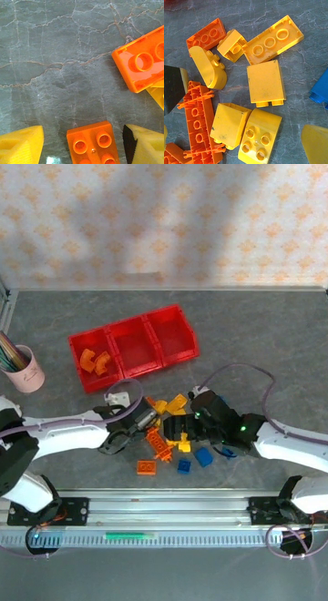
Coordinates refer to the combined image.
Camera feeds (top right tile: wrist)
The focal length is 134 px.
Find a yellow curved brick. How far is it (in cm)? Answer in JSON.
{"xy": [260, 138], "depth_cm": 13.5}
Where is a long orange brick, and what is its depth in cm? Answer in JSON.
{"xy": [202, 126], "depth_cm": 16.6}
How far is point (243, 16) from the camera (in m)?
0.188
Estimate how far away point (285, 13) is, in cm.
16.2
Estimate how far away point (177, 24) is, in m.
0.246
